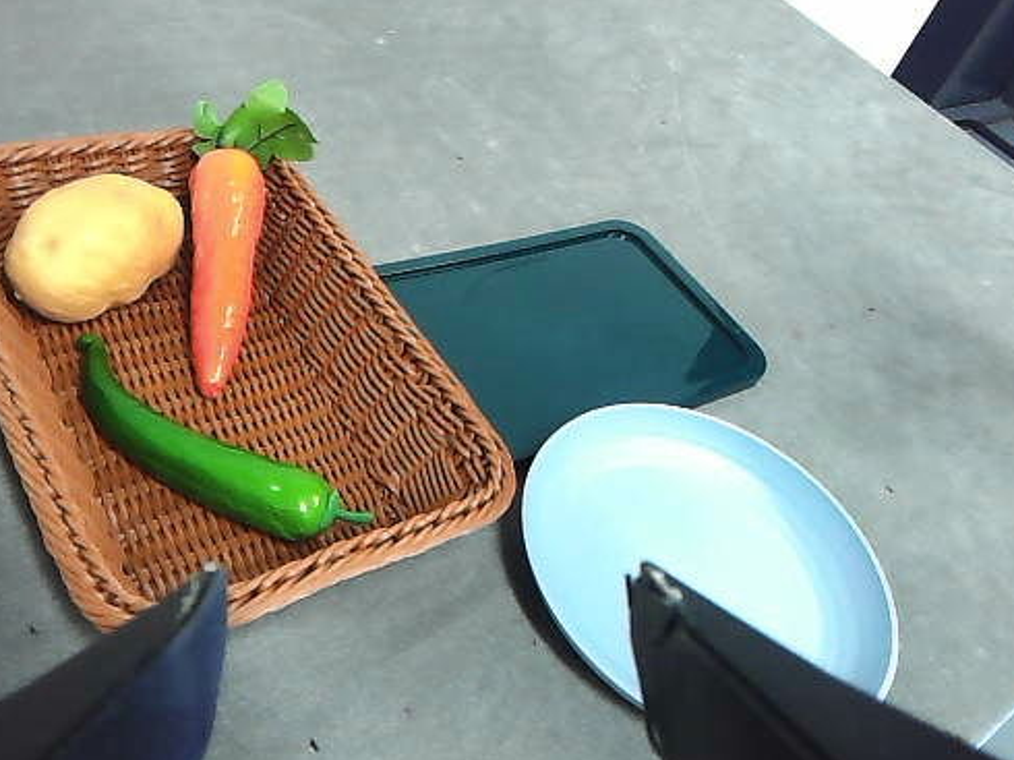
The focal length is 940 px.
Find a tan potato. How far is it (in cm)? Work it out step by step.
Location: (92, 243)
Edge pixels: (9, 280), (182, 209)
Size in the image = √((182 - 9)² + (280 - 209)²) = 187 px
True size ≈ 9.0 cm
Depth = focal length × true size / size in the image = 940 × 9.0 / 187 = 45.2 cm
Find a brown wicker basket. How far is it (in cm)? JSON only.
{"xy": [398, 353], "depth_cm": 45.8}
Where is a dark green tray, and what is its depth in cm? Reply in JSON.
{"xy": [570, 324], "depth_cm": 59.3}
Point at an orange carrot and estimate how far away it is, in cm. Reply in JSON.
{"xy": [220, 264], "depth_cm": 47.6}
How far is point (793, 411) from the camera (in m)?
0.601
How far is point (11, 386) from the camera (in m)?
0.379
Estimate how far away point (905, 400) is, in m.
0.638
